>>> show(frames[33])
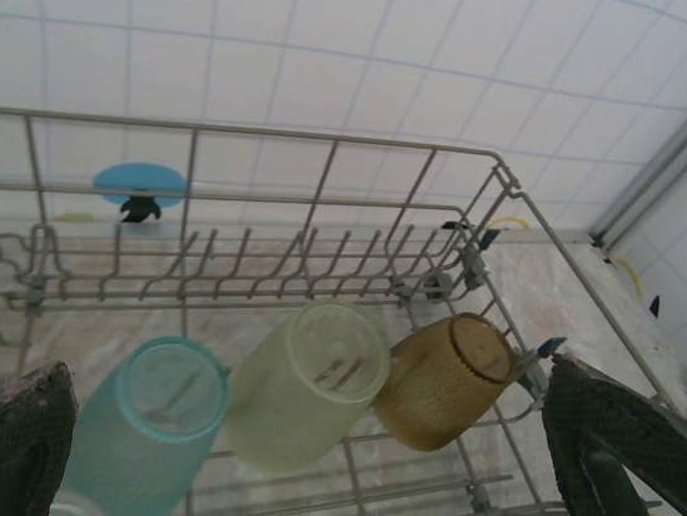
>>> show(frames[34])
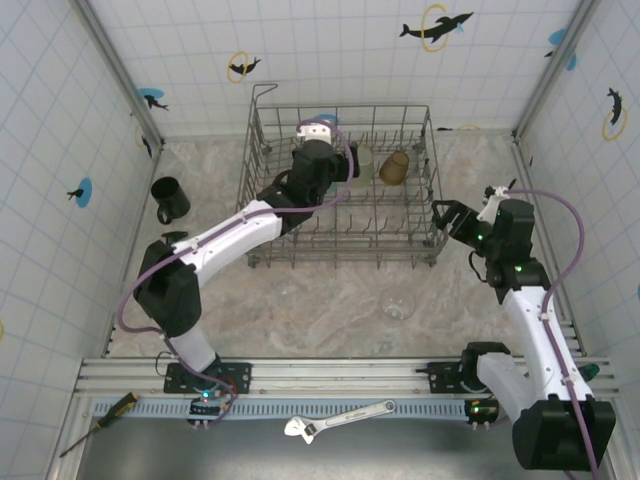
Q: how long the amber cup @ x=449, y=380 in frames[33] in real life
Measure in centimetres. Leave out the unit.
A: 9.8
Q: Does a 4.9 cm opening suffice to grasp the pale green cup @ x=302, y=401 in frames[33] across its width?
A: no
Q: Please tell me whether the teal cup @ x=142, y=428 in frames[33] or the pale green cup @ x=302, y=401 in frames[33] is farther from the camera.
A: pale green cup
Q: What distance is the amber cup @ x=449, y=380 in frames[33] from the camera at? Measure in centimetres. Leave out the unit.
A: 29.6
